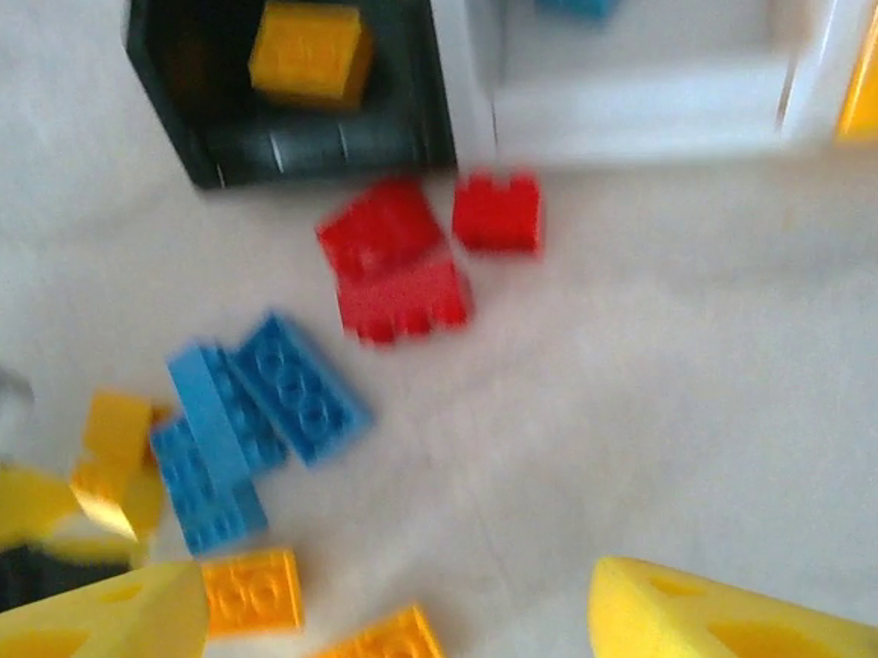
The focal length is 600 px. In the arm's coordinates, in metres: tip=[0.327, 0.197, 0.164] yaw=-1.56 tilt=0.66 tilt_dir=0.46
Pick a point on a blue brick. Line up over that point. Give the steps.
Blue brick: at (313, 408)
Going straight down, the gripper lands at: (516, 499)
Gap right in the image: about -0.082 m
Gap up in the image: about 0.037 m
Image right, in the arm's axes = (cos(yaw), sin(yaw)) = (cos(-1.56), sin(-1.56)) = (0.011, -1.000)
Image up, in the arm's axes = (-sin(yaw), cos(yaw)) = (1.000, 0.011)
Move = gap right * image right + gap up * image up = -0.082 * (0.011, -1.000) + 0.037 * (1.000, 0.011) = (0.036, 0.082) m
New position = tip + move = (0.327, 0.197) + (0.036, 0.082) = (0.363, 0.279) m
Distance to move = sqrt(0.036^2 + 0.082^2) = 0.090 m
Lined up before moving (within 0.02 m)? 0.090 >= 0.02, so no
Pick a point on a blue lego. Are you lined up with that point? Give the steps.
Blue lego: at (216, 516)
Going straight down, the gripper lands at: (516, 499)
Gap right in the image: about -0.127 m
Gap up in the image: about -0.009 m
Image right, in the arm's axes = (cos(yaw), sin(yaw)) = (cos(-1.56), sin(-1.56)) = (0.011, -1.000)
Image up, in the arm's axes = (-sin(yaw), cos(yaw)) = (1.000, 0.011)
Move = gap right * image right + gap up * image up = -0.127 * (0.011, -1.000) + (-0.009) * (1.000, 0.011) = (-0.010, 0.127) m
New position = tip + move = (0.327, 0.197) + (-0.010, 0.127) = (0.317, 0.324) m
Distance to move = sqrt((-0.010)^2 + 0.127^2) = 0.127 m
Lined up (within 0.02 m)? 0.127 >= 0.02, so no
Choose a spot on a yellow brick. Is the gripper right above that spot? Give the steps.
Yellow brick: at (313, 49)
Going straight down, the gripper lands at: (516, 499)
Gap right in the image: about -0.078 m
Gap up in the image: about 0.194 m
Image right, in the arm's axes = (cos(yaw), sin(yaw)) = (cos(-1.56), sin(-1.56)) = (0.011, -1.000)
Image up, in the arm's axes = (-sin(yaw), cos(yaw)) = (1.000, 0.011)
Move = gap right * image right + gap up * image up = -0.078 * (0.011, -1.000) + 0.194 * (1.000, 0.011) = (0.193, 0.080) m
New position = tip + move = (0.327, 0.197) + (0.193, 0.080) = (0.520, 0.277) m
Distance to move = sqrt(0.193^2 + 0.080^2) = 0.209 m
Lined up (within 0.02 m)? 0.209 >= 0.02, so no
